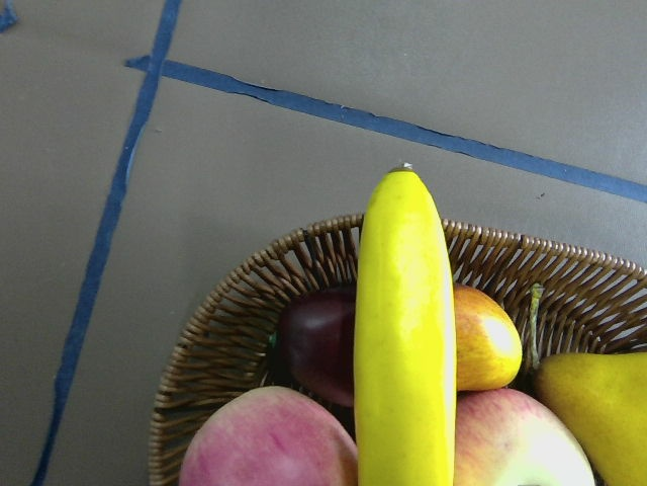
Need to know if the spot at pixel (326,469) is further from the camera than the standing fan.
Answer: There isn't a standing fan in this view.
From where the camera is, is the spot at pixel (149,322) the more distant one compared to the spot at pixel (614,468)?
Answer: Yes
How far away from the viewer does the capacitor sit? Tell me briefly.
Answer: I can't see the capacitor here.
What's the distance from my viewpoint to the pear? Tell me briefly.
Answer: The range from the camera to the pear is 22.3 cm.
